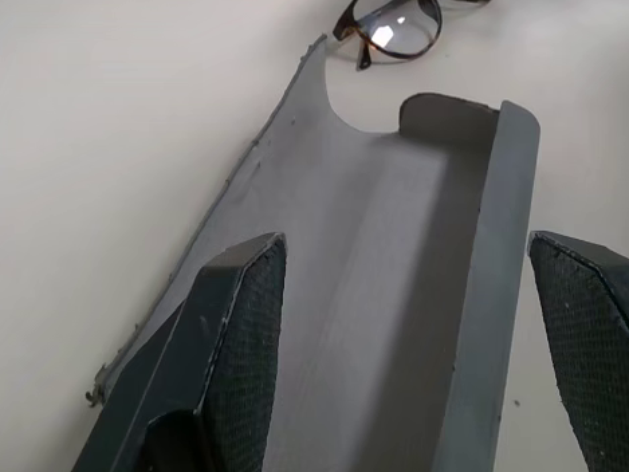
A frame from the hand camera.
**How far is point <270, 7> from where the picture was taken?**
about 29.8 cm

**Is the camera more than 9 cm away from point <362, 284>? Return a boolean.**
true

**In this picture, how far from the camera is point <498, 73>?**
about 24.5 cm

